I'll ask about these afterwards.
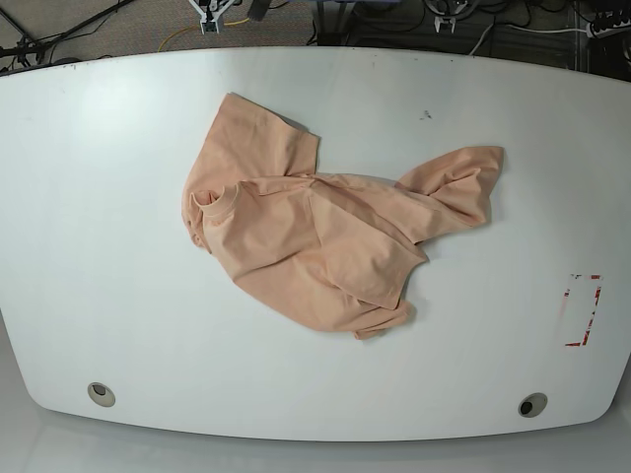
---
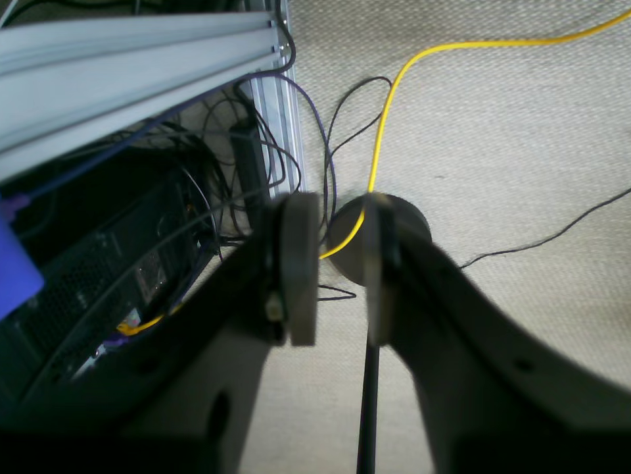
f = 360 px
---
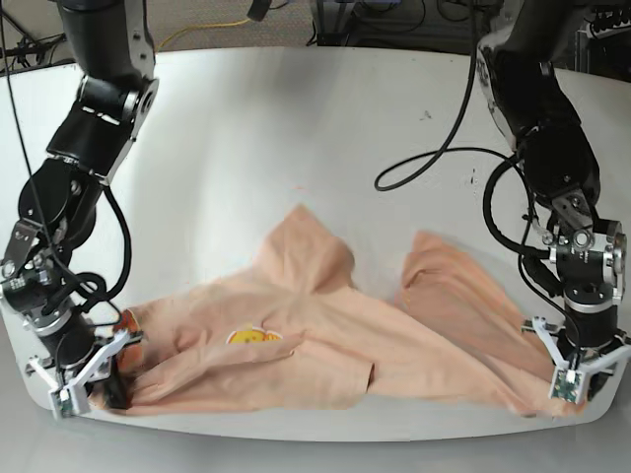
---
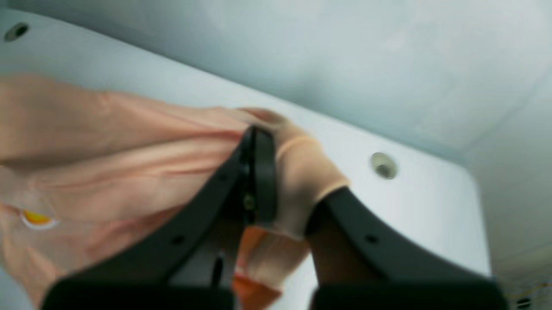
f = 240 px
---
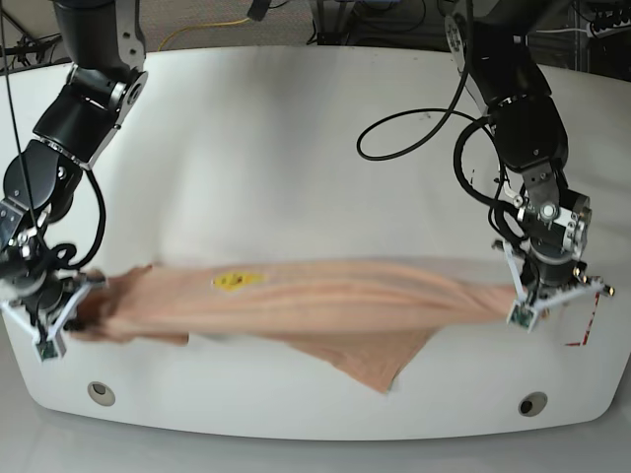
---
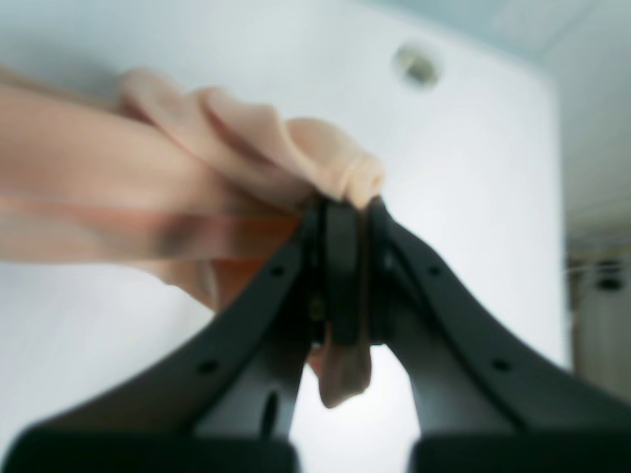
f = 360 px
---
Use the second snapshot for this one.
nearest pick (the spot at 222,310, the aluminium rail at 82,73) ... spot at 222,310
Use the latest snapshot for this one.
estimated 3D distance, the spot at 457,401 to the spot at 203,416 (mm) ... 41
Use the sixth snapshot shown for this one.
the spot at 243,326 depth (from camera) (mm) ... 71
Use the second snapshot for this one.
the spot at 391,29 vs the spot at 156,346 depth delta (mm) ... 467
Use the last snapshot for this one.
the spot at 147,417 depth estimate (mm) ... 51
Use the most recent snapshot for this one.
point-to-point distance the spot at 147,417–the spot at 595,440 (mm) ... 54
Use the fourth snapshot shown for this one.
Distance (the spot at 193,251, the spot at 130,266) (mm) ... 13
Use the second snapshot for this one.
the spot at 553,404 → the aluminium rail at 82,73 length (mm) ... 250
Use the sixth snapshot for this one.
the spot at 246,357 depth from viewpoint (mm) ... 63
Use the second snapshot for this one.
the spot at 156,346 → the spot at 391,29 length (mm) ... 589
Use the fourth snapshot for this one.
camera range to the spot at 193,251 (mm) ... 56
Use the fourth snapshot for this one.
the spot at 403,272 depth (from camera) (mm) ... 49
